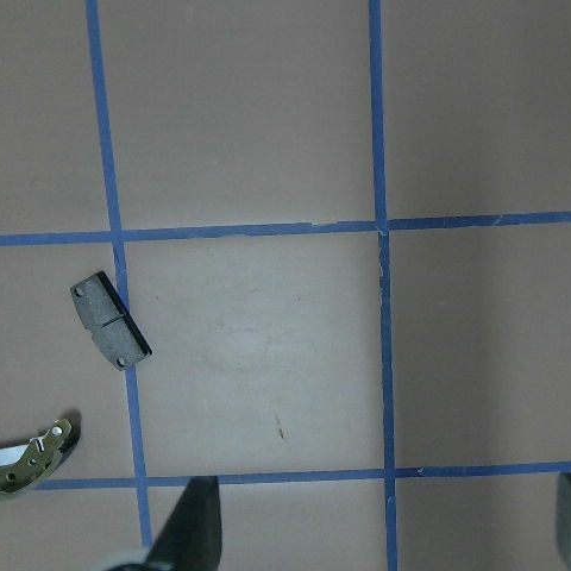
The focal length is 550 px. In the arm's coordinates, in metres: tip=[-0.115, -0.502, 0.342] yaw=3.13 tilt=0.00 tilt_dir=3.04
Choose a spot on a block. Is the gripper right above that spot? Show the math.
Block: pixel (108, 322)
Spot straight below the gripper: (357, 307)
Offset right in the image ≈ -0.226 m
Offset up in the image ≈ -0.010 m
Image right, in the arm's axes = (cos(yaw), sin(yaw)) = (cos(3.13), sin(3.13)) = (-1.000, 0.012)
Image up, in the arm's axes = (-sin(yaw), cos(yaw)) = (-0.012, -1.000)
Move = offset right * image right + offset up * image up = -0.226 * (-1.000, 0.012) + (-0.010) * (-0.012, -1.000) = (0.226, 0.007) m
Goal = tip + move = (-0.115, -0.502) + (0.226, 0.007) = (0.111, -0.495) m
Distance to move = sqrt(0.226^2 + 0.007^2) = 0.226 m
Lined up (within 0.02 m)? 0.226 >= 0.02, so no
